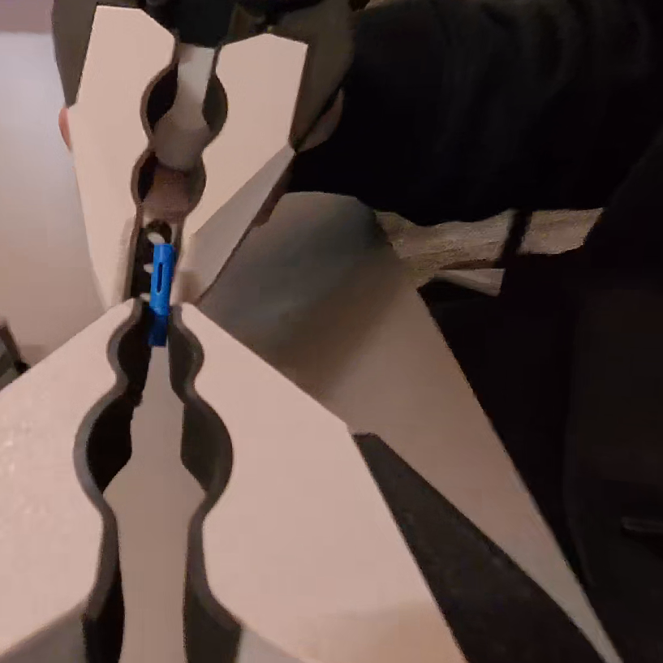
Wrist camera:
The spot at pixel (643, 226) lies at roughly 10.4 in from the camera.
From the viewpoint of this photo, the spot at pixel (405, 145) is 12.4 in away.
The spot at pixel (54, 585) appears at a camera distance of 2.6 in.
